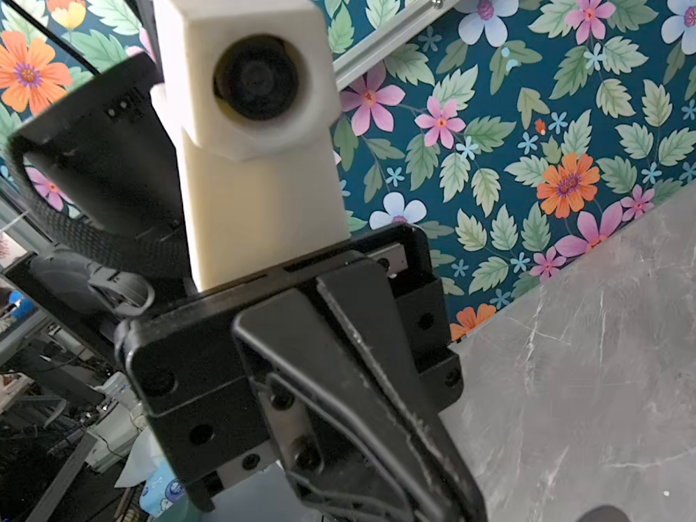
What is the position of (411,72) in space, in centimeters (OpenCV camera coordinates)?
(9.4, -24.1, 65.6)

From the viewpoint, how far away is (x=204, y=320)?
0.143m

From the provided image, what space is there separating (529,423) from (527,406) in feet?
0.080

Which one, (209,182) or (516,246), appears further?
(516,246)

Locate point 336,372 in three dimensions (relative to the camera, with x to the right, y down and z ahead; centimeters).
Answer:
(-0.2, 2.7, 12.3)

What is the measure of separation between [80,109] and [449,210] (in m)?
0.590

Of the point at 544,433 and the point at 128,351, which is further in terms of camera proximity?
the point at 544,433

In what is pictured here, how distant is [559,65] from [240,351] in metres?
0.656

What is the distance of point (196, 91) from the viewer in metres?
0.123

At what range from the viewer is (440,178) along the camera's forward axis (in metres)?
0.708

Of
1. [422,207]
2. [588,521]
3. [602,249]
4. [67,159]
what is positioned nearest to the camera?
[67,159]

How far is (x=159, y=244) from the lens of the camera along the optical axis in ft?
0.685

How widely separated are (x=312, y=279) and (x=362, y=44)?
526mm

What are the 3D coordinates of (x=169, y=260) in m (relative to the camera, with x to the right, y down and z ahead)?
(-0.066, 0.001, 0.210)

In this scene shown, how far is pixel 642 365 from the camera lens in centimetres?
44.4

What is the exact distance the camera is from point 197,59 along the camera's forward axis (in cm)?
12.0

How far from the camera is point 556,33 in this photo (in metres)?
0.618

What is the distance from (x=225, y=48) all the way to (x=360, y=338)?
72mm

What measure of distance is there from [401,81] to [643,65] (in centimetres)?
35.3

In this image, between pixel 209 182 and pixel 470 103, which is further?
pixel 470 103

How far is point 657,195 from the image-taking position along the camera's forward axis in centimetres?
68.5

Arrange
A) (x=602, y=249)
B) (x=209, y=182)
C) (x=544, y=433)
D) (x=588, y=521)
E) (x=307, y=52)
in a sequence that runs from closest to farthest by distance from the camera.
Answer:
1. (x=307, y=52)
2. (x=209, y=182)
3. (x=588, y=521)
4. (x=544, y=433)
5. (x=602, y=249)

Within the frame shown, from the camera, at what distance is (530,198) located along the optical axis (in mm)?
708
